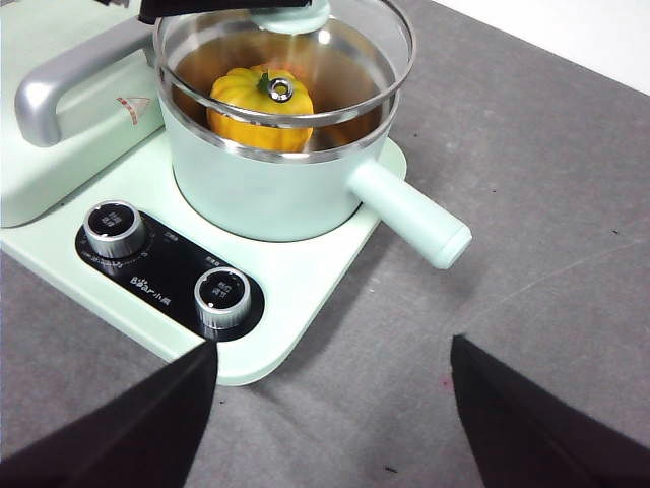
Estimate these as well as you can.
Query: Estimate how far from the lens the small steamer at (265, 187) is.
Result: The depth is 27.9 centimeters.
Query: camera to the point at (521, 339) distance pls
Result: The depth is 37.9 centimeters.
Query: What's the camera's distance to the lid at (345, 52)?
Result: Around 33.7 centimeters.
